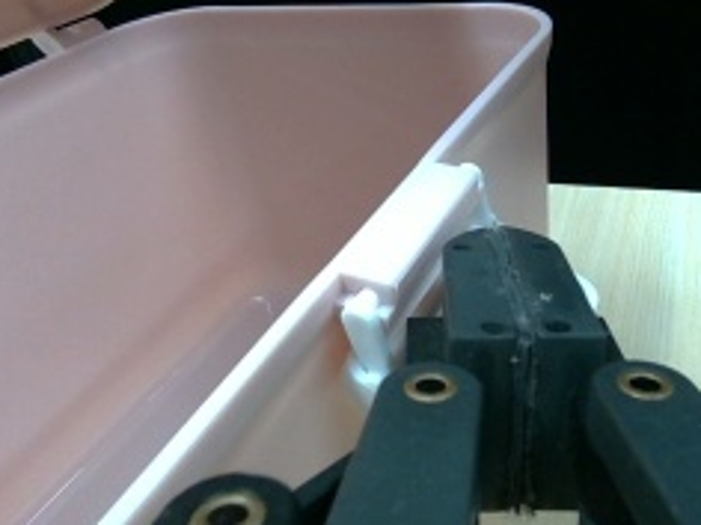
Estimate how far from the lens the point at (x=4, y=226) is.

The camera depth at the point at (x=4, y=226) is 21cm.

Estimate the distance between the camera and the point at (x=533, y=479).

The point at (x=533, y=479) sits 8cm from the camera.

What is the distance between the camera and the point at (x=185, y=235)?

The point at (x=185, y=235) is at a depth of 28cm.

Which of the point at (x=357, y=345) and the point at (x=375, y=57) is the camera farther from?

Looking at the point at (x=357, y=345) and the point at (x=375, y=57), the one further back is the point at (x=375, y=57).

Is the camera closer to the point at (x=218, y=194) than to the point at (x=81, y=259)? Reply YES or NO.

NO.

Not the pixel distance, the real one: how far is the point at (x=533, y=479) from the point at (x=218, y=194)?

Measured point to point, the point at (x=533, y=479) and the point at (x=218, y=194) are 22cm apart.

